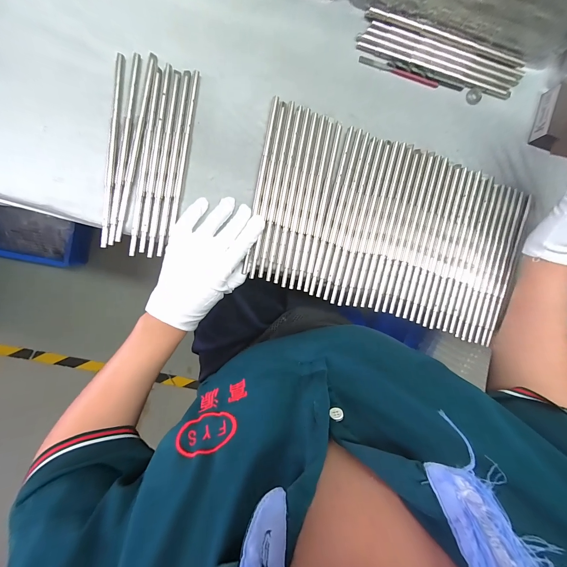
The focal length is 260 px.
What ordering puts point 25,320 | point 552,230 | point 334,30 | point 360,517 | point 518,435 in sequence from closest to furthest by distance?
point 360,517, point 518,435, point 552,230, point 334,30, point 25,320

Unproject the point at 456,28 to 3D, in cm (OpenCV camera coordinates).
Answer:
(21.4, -31.6, 31.9)

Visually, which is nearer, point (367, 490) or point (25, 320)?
point (367, 490)

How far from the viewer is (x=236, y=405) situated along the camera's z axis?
213mm

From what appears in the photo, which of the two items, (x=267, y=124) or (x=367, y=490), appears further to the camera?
(x=267, y=124)

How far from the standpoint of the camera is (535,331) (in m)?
0.303

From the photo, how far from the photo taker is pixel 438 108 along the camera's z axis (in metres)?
0.334

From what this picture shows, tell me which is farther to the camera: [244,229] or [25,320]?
[25,320]

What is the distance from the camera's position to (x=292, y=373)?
0.234 meters

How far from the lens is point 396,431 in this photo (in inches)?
7.01

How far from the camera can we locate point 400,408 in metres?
0.193

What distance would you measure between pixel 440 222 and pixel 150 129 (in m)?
0.369

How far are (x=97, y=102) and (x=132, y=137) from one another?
0.051 m

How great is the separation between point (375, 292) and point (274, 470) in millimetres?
232

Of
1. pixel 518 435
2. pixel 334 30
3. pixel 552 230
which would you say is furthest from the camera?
pixel 334 30

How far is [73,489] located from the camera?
22.5cm

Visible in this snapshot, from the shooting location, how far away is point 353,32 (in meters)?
0.314

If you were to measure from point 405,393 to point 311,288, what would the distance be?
156 millimetres

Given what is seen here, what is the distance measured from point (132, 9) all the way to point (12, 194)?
0.242 m

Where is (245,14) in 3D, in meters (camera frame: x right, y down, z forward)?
(-0.043, -0.311, 0.298)

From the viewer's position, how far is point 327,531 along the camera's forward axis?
0.464ft

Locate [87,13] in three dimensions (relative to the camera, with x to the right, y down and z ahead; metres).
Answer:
(-0.213, -0.293, 0.279)

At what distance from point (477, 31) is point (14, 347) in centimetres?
150.2
